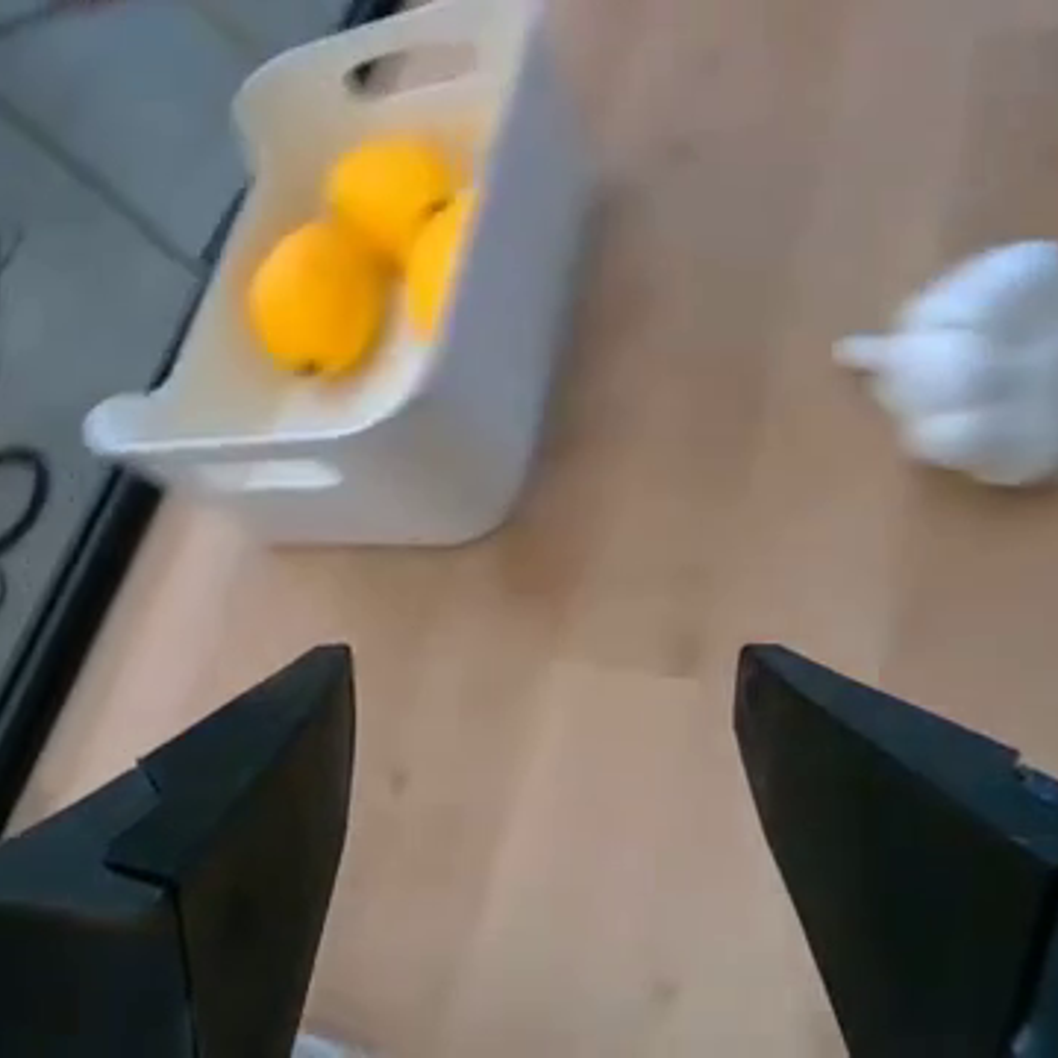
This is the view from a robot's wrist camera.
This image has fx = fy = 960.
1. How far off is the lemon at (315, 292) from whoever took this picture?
0.370 metres.
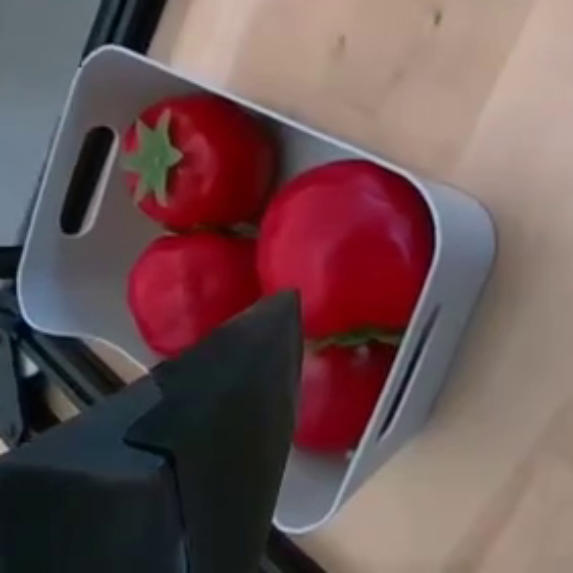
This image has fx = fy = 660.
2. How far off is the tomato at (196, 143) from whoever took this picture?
0.289 metres.
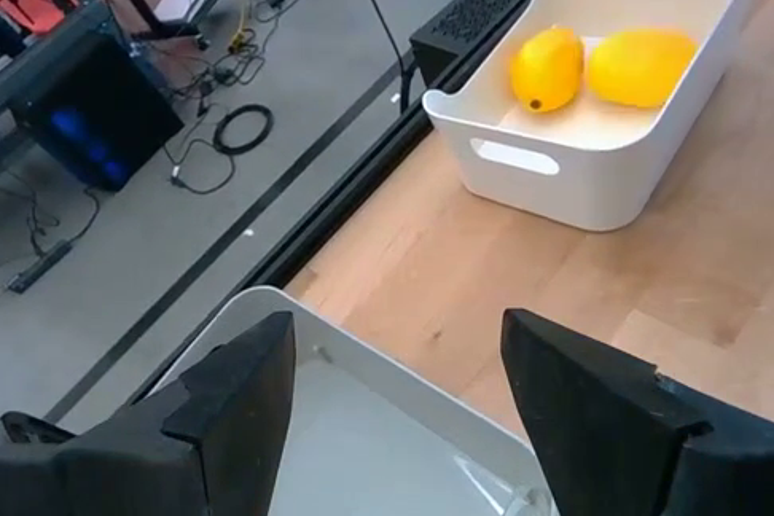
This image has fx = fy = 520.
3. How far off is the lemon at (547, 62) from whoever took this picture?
0.361 metres.
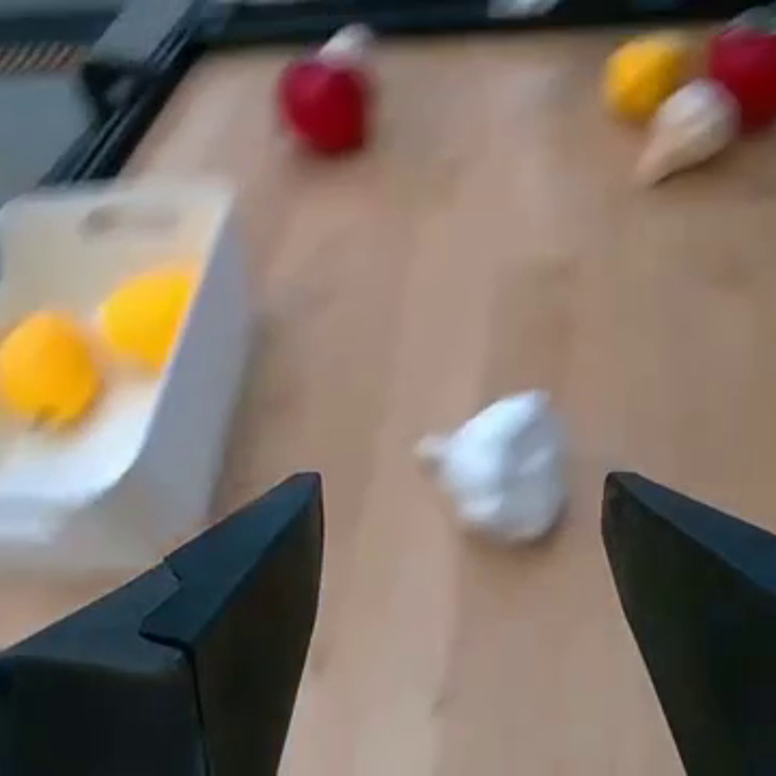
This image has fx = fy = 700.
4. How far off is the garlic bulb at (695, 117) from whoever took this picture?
0.420 metres.
